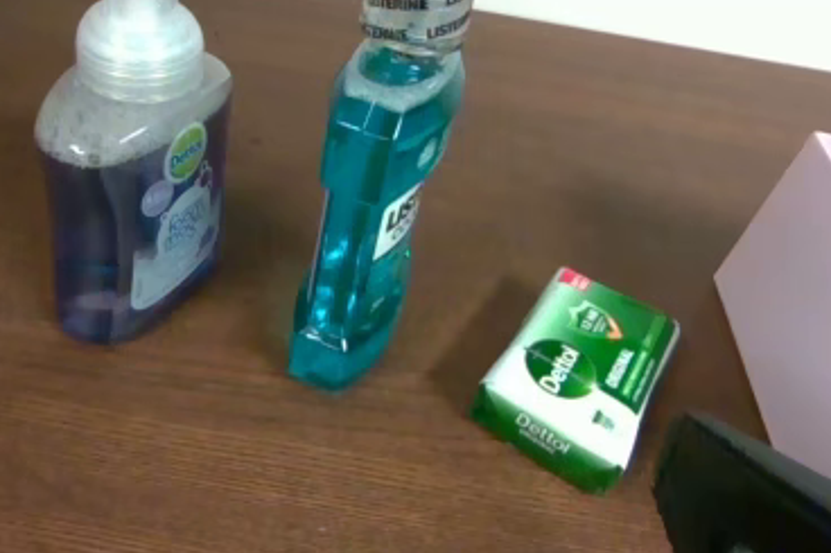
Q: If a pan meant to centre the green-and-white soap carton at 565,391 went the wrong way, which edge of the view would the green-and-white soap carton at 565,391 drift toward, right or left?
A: right
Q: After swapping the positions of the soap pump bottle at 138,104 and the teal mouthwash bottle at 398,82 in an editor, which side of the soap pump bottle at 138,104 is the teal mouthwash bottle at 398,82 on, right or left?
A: left
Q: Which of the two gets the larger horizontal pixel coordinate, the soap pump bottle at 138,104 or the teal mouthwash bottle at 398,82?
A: the teal mouthwash bottle
